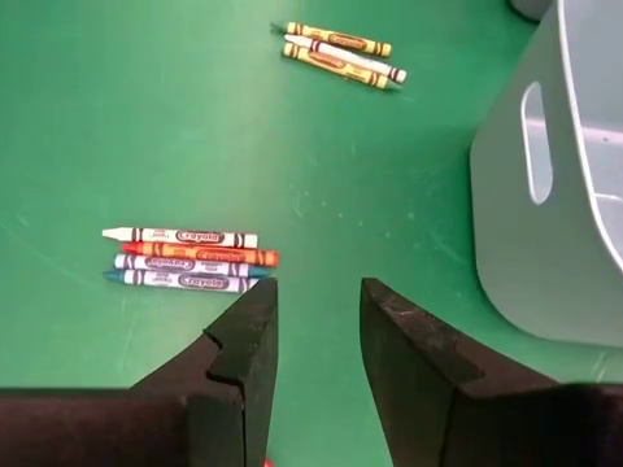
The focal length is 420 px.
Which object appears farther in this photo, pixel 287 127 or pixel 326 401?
pixel 287 127

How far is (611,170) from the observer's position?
0.306 metres

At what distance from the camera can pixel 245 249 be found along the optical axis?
0.254 meters

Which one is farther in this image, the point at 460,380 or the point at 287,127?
the point at 287,127

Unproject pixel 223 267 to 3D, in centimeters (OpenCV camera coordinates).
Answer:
(-5.1, 2.0, 24.6)

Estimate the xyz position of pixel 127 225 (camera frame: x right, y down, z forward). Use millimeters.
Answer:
(-113, -5, 253)

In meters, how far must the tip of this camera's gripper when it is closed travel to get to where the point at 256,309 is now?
0.029

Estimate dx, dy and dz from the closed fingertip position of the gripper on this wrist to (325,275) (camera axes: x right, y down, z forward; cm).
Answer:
(0.4, 0.8, 14.9)

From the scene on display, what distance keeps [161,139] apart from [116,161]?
0.106 ft

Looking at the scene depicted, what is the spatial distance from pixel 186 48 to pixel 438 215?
8.44 inches

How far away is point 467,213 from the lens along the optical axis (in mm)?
286

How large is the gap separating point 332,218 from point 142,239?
4.63 inches

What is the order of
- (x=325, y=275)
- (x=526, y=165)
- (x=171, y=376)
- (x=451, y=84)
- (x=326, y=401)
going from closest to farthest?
(x=171, y=376)
(x=526, y=165)
(x=326, y=401)
(x=325, y=275)
(x=451, y=84)

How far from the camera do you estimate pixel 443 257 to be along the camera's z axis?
273mm

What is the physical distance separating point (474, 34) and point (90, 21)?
0.970 feet

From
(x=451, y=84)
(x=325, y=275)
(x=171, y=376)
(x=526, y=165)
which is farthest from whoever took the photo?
(x=451, y=84)

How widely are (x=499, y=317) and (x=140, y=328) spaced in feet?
0.699

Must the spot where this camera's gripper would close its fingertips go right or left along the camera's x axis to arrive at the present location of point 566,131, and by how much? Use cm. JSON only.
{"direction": "right", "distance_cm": 9.8}

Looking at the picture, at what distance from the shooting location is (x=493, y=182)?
0.248m

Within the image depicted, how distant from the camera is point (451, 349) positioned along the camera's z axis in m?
0.071

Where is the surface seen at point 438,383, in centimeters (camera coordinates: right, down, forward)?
(1.9, 2.3, 6.6)

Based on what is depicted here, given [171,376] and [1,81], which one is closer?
[171,376]

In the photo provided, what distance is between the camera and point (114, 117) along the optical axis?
0.276m

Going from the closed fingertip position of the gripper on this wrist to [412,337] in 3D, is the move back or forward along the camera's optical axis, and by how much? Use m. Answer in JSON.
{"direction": "back", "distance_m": 0.035}

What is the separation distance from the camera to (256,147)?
0.926ft

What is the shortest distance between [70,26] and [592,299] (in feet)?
1.176

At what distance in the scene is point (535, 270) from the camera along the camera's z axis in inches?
8.03
